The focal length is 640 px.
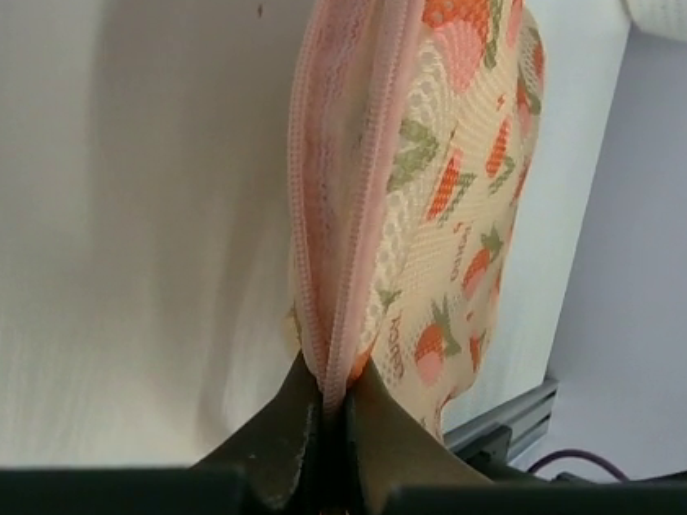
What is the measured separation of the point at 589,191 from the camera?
0.68 m

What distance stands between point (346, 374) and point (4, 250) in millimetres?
95

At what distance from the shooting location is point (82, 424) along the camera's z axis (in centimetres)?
18.5

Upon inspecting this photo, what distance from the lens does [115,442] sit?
0.20 metres

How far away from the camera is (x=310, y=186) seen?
124 mm

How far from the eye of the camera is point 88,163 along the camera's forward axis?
16.8 cm

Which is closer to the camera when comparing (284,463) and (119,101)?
(284,463)

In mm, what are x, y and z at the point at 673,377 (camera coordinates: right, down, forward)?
(365, 133, 702)

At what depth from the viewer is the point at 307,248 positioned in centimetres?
12.2

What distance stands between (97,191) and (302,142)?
7.4 centimetres

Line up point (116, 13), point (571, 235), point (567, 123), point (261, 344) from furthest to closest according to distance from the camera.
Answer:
point (571, 235)
point (567, 123)
point (261, 344)
point (116, 13)

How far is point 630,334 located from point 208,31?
66.8 cm

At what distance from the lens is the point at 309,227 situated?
12.4 cm

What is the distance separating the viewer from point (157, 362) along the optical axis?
205 mm

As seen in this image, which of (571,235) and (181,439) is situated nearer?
(181,439)

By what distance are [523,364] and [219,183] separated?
0.47 meters

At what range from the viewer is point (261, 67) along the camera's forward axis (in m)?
0.22

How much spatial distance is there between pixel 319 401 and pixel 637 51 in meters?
0.76

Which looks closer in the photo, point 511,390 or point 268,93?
point 268,93

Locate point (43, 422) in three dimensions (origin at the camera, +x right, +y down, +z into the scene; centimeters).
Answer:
(-8.3, 4.6, 17.3)

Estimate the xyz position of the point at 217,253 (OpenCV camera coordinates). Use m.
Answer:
(-0.043, -0.001, 0.218)

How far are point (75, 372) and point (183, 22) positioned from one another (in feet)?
0.34

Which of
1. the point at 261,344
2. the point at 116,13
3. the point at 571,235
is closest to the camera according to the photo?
the point at 116,13
